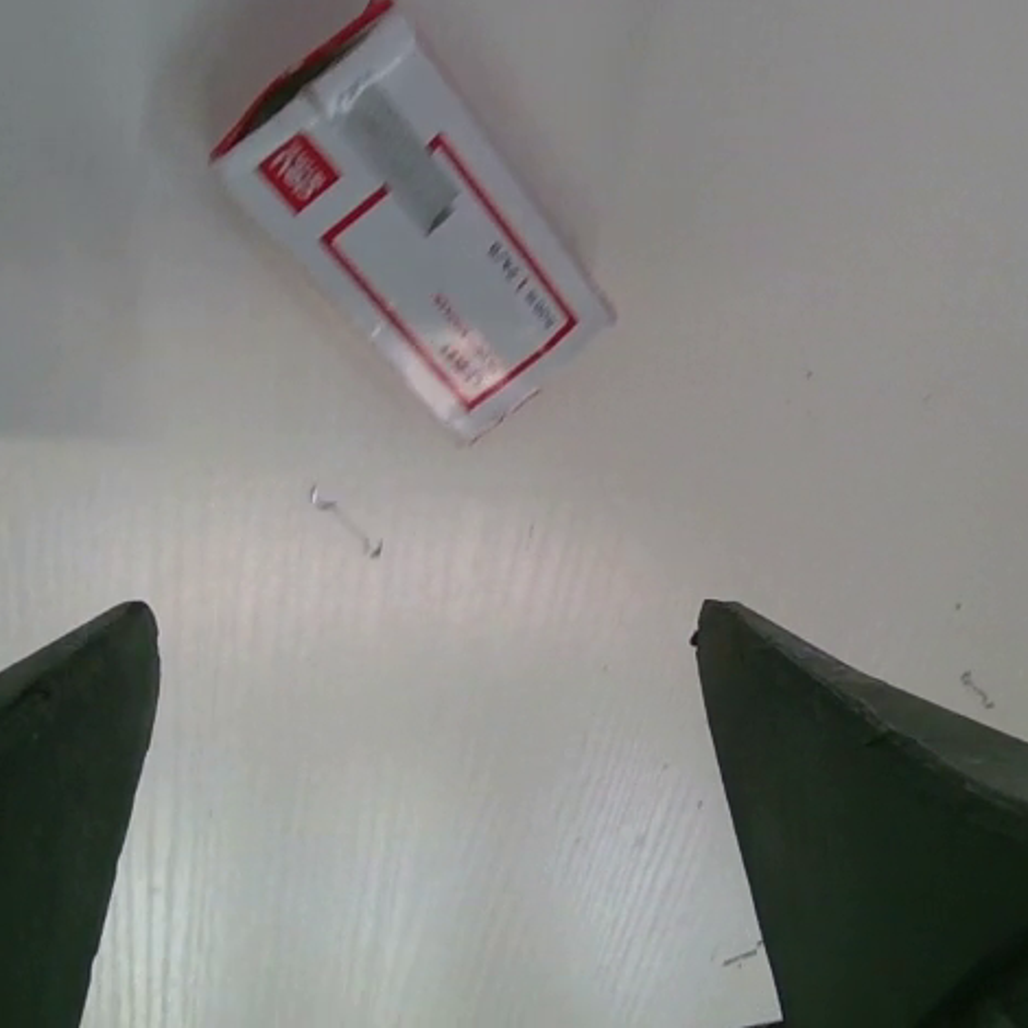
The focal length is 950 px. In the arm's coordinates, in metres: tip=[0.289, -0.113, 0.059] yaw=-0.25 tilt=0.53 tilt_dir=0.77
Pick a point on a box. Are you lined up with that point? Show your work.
Box: at (359, 165)
Where the gripper would land: (356, 494)
Offset right in the image ~ 0.001 m
Offset up in the image ~ 0.064 m
Image right, in the arm's axes = (cos(yaw), sin(yaw)) = (cos(-0.25), sin(-0.25)) = (0.969, -0.247)
Image up, in the arm's axes = (-sin(yaw), cos(yaw)) = (0.247, 0.969)
Move = offset right * image right + offset up * image up = 0.001 * (0.969, -0.247) + 0.064 * (0.247, 0.969) = (0.017, 0.062) m
New position = tip + move = (0.289, -0.113) + (0.017, 0.062) = (0.306, -0.051) m
Length of the move = sqrt(0.017**2 + 0.062**2) = 0.064 m
Lined up (within 0.02 m)? 0.064 >= 0.02, so no
